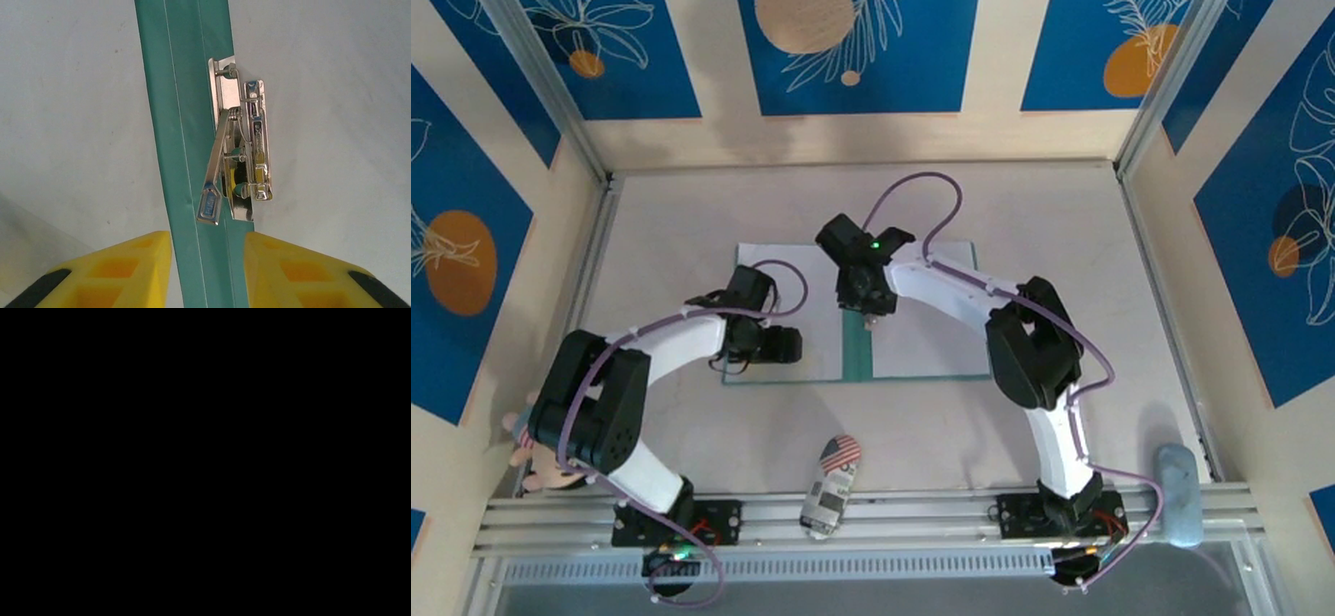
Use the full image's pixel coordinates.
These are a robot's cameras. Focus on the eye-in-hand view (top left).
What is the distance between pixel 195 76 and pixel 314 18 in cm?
7.2

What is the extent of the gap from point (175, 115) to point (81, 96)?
0.212 feet

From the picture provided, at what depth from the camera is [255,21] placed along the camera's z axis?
140 mm

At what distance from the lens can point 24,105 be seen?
0.172 m

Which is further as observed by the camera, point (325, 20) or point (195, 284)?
point (195, 284)

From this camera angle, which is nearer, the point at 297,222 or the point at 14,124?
the point at 297,222

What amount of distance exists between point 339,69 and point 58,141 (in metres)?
0.182

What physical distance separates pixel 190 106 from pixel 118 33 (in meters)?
0.064

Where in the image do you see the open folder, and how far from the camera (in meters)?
(187, 128), 0.154 meters

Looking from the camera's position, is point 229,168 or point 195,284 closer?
point 229,168

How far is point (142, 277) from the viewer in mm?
61

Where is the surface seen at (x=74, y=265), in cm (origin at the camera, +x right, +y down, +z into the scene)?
(-3.4, 3.0, 6.6)

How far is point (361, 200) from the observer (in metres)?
0.145

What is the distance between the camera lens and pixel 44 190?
7.09 inches

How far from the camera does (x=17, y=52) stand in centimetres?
16.7

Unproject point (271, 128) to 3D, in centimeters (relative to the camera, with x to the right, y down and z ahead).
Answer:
(3.9, -1.5, 14.7)

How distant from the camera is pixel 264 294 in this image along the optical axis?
0.215 feet

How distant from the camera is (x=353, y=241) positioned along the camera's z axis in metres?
0.149
